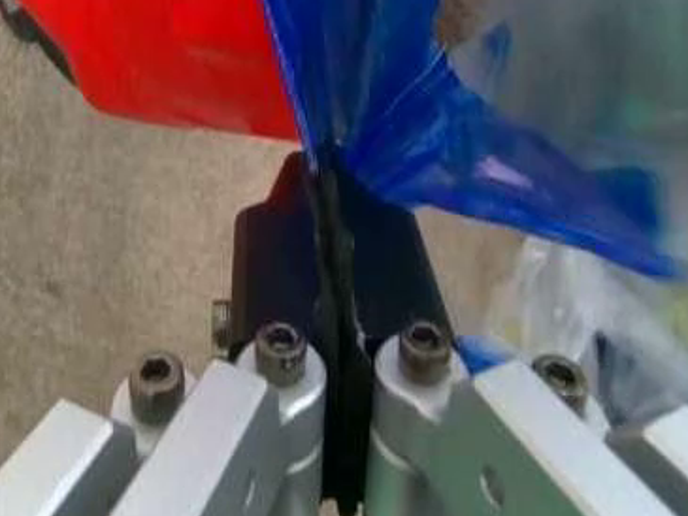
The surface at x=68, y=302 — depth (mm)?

Close to 413 mm.

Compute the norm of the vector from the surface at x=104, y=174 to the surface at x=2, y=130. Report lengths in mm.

They're about 77 mm apart.

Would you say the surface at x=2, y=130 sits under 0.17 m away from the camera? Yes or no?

no

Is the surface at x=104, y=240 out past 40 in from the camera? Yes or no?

no

